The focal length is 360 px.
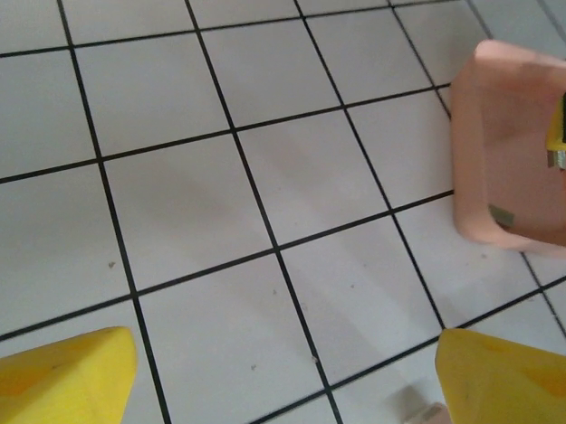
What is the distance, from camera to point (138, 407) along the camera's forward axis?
0.688 feet

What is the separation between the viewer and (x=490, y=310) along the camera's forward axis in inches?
10.94

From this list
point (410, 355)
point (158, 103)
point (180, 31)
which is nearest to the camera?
point (410, 355)

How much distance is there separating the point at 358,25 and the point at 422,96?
93mm

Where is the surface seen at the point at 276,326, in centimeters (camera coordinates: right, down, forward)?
(-0.4, 7.8, 24.1)

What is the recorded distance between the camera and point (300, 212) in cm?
27.1

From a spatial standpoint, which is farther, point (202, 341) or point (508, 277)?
point (508, 277)

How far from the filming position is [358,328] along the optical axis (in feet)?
0.826

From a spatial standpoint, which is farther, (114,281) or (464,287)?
(464,287)

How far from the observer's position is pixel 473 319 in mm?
272

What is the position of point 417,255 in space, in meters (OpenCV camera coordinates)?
(0.105, 0.034, 0.280)

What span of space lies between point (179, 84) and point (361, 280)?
20.8 cm

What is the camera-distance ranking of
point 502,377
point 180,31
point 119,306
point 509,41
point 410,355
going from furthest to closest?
point 509,41 > point 180,31 > point 410,355 > point 119,306 > point 502,377

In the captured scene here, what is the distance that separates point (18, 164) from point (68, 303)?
102 millimetres

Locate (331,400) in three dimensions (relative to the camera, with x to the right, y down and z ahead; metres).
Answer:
(0.032, 0.124, 0.233)

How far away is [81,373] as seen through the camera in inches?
2.74

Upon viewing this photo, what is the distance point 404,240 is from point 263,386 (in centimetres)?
15.1

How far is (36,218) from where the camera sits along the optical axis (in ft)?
0.760

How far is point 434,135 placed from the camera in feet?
1.055

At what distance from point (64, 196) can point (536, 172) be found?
0.393 meters

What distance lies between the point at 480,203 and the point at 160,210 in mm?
229

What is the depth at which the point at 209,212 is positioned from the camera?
257 millimetres

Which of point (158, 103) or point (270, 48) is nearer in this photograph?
point (158, 103)
